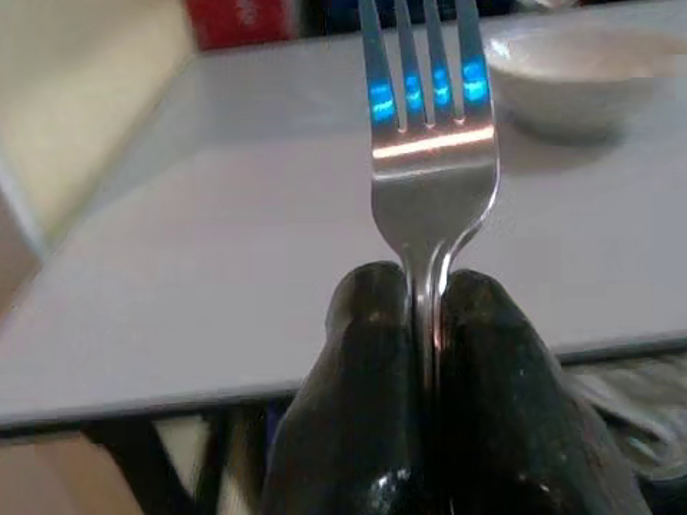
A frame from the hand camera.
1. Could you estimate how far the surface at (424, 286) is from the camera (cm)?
Somewhere near 9.9 centimetres.
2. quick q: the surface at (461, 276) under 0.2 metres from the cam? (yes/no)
Yes
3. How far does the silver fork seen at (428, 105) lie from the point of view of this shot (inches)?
I'd estimate 4.6 inches.
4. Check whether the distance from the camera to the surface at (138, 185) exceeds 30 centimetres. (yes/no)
Yes
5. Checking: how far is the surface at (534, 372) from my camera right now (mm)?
Depth: 65 millimetres.
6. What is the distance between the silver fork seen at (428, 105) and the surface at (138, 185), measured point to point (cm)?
The distance is about 39.8 centimetres.
